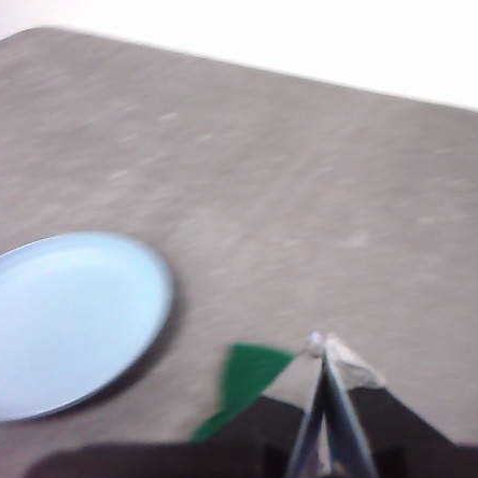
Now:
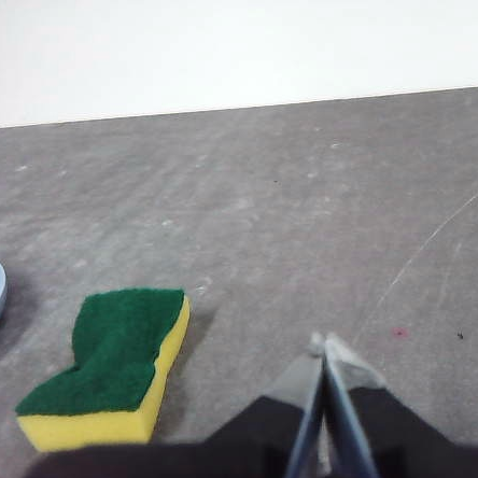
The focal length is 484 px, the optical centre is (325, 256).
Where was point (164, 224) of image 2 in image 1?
[292, 244]
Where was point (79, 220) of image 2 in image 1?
[219, 211]
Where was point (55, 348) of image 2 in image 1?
[202, 365]
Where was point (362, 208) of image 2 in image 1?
[471, 285]
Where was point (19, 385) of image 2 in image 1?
[176, 396]
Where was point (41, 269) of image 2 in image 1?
[189, 266]
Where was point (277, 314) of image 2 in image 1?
hidden
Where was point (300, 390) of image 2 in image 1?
on the gripper
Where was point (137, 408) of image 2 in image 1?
hidden
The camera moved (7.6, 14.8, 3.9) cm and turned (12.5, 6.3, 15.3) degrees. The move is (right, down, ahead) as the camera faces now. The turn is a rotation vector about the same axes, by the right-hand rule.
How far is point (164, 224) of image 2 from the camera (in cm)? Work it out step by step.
In image 1: (292, 244)
Lens distortion: small
Without the rotation = (292, 244) rotated by (-12.5, -6.3, -15.3) degrees = (249, 367)
Parallax in y = 367 - 224 = 143 px
Pixels from centre = 367 - 256 = 111 px
Depth = (focal length × move down - pixels from centre × move ahead) / parallax = (484 × 14.8 - 111 × 3.9) / 143 = (7163.2 - 432.9) / 143 = 6730.3 / 143 = 47.1 cm
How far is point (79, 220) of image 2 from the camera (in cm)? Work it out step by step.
In image 1: (219, 211)
Lens distortion: small
Without the rotation = (219, 211) rotated by (-12.5, -6.3, -15.3) degrees = (166, 354)
Parallax in y = 354 - 220 = 134 px
Pixels from centre = 354 - 256 = 98 px
Depth = (focal length × move down - pixels from centre × move ahead) / parallax = (484 × 14.8 - 98 × 3.9) / 134 = (7163.2 - 382.2) / 134 = 6781 / 134 = 50.6 cm
